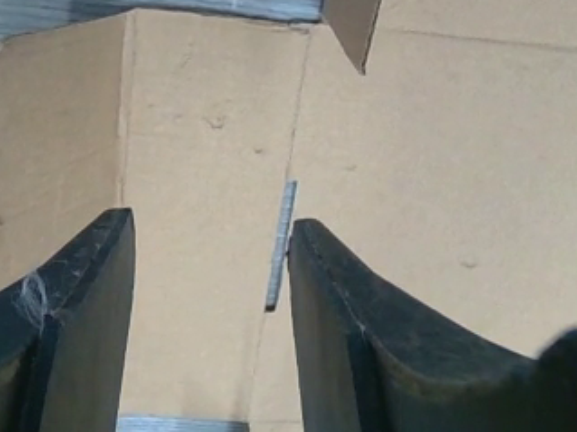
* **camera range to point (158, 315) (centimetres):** 29
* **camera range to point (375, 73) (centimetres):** 25
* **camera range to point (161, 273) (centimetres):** 28
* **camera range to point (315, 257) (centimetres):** 12
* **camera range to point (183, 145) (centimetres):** 26
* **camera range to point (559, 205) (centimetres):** 29
